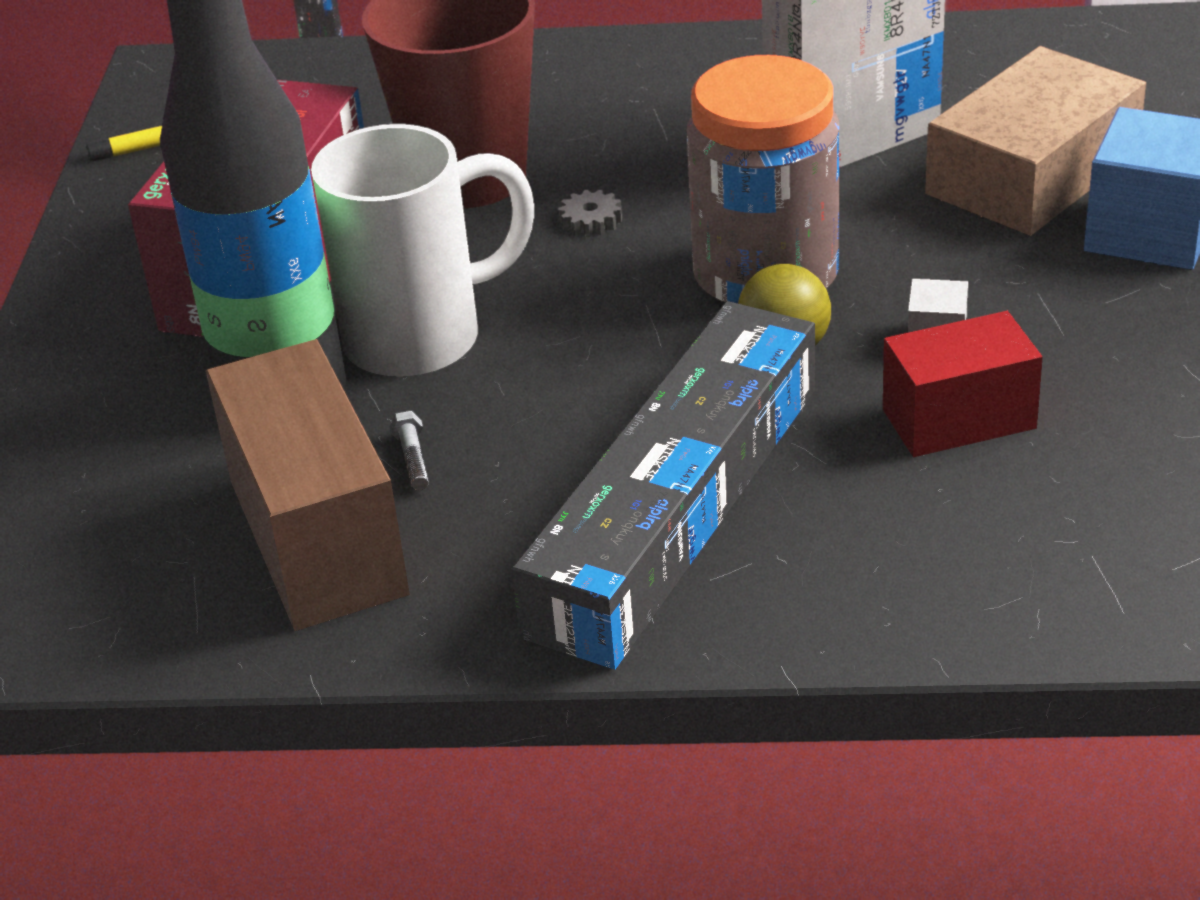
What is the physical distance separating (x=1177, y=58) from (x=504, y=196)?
0.382 m

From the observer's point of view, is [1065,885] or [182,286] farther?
[1065,885]

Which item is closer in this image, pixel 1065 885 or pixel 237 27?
pixel 237 27

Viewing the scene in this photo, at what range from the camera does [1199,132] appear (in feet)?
3.337

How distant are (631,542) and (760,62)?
0.274 metres

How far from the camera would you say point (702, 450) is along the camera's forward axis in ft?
2.881

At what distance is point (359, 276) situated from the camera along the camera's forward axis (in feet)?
3.166

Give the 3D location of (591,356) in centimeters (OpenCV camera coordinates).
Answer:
(-0.4, -4.4, 99.9)

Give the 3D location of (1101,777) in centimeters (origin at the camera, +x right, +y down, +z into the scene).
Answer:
(44.4, 29.0, 189.4)

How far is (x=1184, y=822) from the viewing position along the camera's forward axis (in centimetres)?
184.8

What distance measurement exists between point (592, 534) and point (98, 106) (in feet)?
1.705

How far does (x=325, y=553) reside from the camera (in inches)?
33.42

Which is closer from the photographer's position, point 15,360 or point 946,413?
point 946,413

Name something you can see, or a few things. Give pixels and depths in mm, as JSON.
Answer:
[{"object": "box", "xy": [664, 485], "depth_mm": 863}, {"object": "block", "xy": [961, 383], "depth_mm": 908}]

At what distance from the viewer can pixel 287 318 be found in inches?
36.97

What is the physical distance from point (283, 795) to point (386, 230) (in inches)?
43.09

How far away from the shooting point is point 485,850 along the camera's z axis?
187.6 cm

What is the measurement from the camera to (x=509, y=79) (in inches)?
41.80
